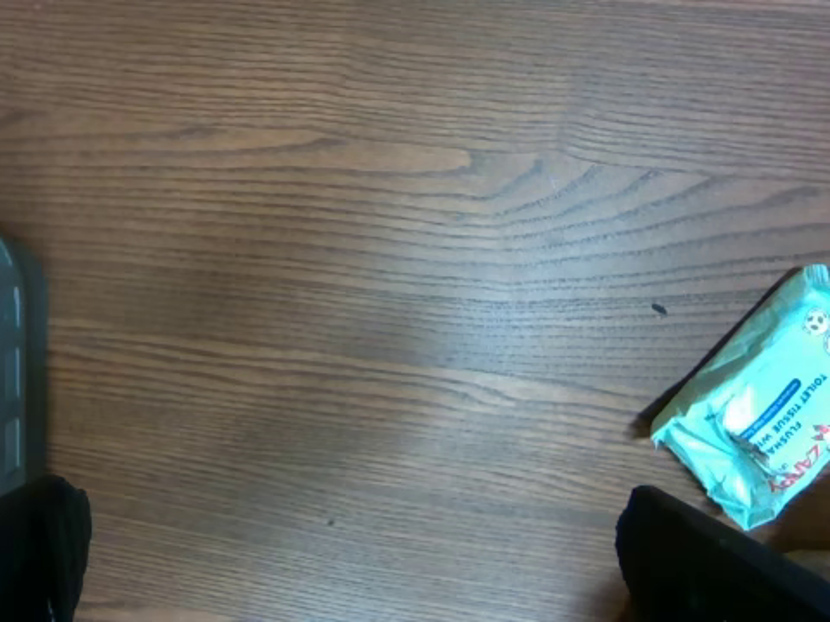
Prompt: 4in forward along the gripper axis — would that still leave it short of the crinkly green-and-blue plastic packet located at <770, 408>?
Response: yes

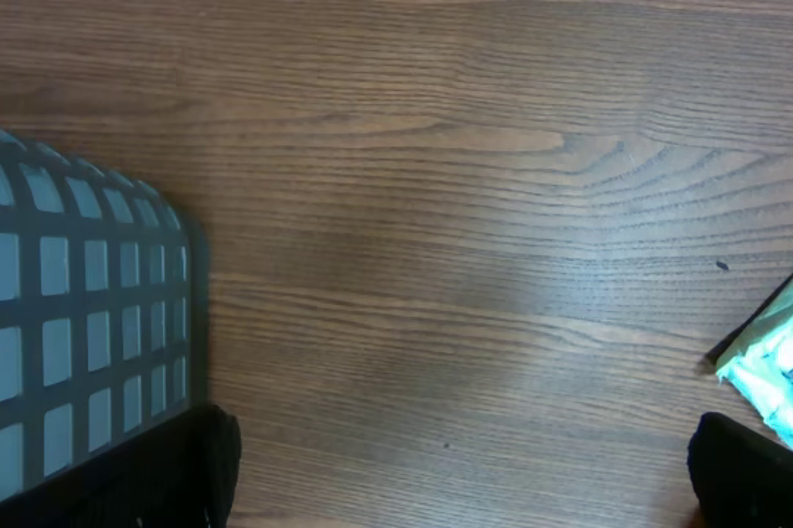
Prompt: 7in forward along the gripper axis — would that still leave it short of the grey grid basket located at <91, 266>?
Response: no

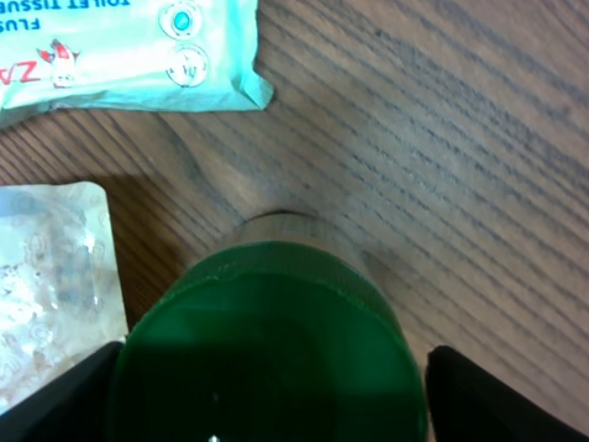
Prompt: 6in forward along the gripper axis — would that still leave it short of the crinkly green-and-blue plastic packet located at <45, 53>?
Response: no

